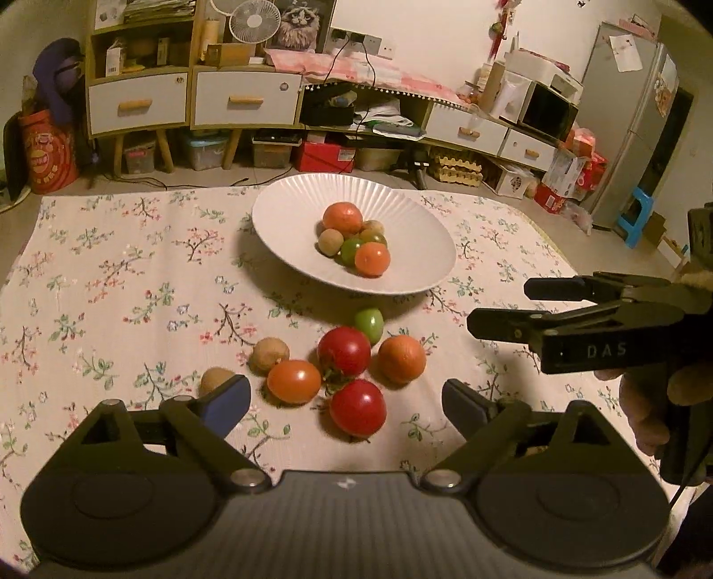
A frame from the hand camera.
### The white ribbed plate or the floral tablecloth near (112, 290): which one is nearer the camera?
the floral tablecloth

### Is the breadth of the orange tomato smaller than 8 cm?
yep

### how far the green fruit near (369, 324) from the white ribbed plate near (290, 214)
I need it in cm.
15.4 cm

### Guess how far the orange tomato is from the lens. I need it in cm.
20.9 cm

